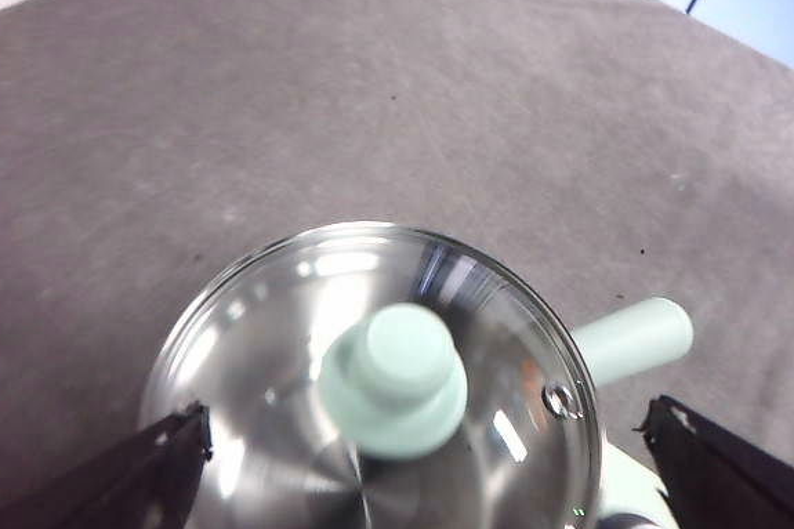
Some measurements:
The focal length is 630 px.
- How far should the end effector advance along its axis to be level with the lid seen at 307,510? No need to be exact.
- Still 6 cm.
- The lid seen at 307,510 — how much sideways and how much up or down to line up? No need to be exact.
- I'd say 4 cm to the left and 7 cm down.
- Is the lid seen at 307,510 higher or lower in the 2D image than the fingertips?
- In the 2D image, the lid seen at 307,510 appears lower than the fingertips.
